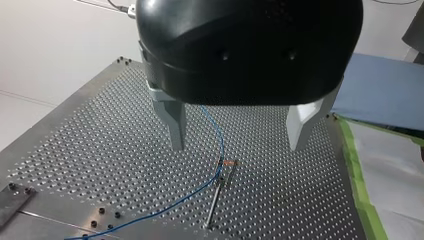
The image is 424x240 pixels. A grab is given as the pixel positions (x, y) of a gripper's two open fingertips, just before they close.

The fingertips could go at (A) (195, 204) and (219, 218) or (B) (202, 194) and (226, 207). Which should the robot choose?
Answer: B

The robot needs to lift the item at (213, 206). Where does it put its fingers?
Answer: [[208, 195], [222, 204]]

